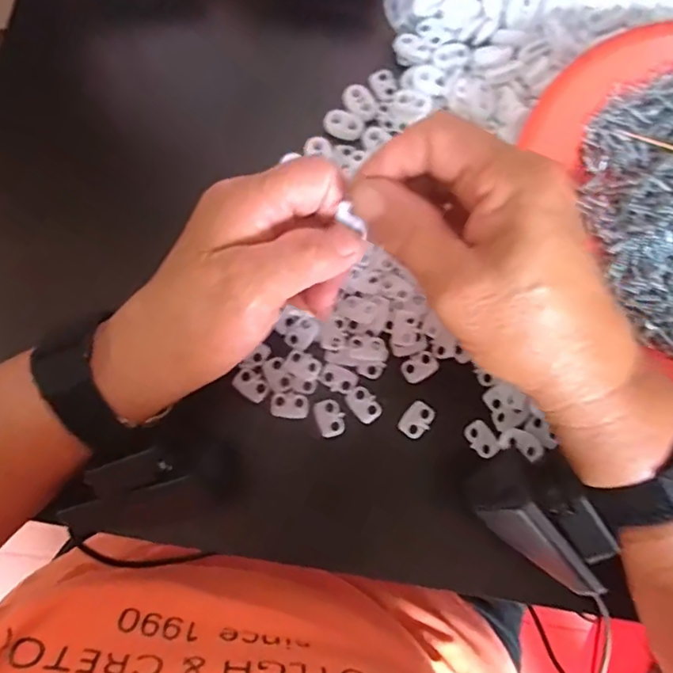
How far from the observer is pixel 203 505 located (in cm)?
29.2

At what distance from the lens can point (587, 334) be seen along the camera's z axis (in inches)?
8.15

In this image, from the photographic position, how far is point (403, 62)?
1.116 ft

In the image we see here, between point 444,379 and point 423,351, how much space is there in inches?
0.74

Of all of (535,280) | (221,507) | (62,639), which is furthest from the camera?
(221,507)

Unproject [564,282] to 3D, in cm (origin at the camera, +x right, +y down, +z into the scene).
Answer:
(7.9, -1.9, 20.1)

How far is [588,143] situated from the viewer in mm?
321

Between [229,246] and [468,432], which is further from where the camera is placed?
[468,432]

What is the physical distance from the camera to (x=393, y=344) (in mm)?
310

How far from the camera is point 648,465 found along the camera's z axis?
0.711 feet

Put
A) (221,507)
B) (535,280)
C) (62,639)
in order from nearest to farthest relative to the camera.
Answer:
1. (535,280)
2. (62,639)
3. (221,507)

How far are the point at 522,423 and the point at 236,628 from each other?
0.172 m

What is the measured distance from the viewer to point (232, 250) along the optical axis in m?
0.216

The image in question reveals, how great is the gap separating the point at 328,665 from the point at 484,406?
0.144m

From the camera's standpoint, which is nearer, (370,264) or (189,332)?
(189,332)

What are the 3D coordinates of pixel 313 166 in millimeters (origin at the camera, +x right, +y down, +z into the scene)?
(-9, -68, 232)

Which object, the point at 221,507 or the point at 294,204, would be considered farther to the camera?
the point at 221,507

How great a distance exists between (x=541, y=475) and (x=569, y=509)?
0.057ft

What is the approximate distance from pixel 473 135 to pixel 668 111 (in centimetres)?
17.4

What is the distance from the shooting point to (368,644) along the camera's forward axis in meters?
0.268

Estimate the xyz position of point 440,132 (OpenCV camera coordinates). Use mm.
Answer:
(38, -75, 214)

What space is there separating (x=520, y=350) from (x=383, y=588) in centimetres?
21.4

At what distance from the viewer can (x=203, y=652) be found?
23.9 centimetres
